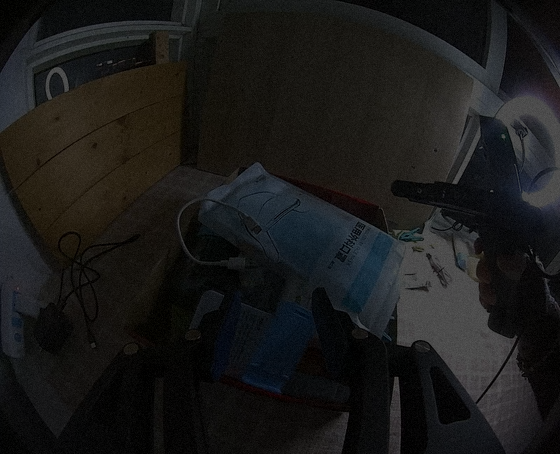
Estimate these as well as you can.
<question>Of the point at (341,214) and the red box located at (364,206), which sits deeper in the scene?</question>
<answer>the red box located at (364,206)</answer>
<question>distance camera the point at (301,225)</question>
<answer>~8.6 inches</answer>
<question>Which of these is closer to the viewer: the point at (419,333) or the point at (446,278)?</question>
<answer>the point at (419,333)</answer>
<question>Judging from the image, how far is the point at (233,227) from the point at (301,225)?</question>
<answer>~2.7 inches</answer>
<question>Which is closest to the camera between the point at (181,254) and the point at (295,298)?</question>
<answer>the point at (295,298)</answer>
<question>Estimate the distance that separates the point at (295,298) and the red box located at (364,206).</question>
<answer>~8.6 inches</answer>
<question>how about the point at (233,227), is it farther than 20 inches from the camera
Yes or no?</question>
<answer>no</answer>
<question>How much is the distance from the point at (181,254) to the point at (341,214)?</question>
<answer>~7.4 inches</answer>
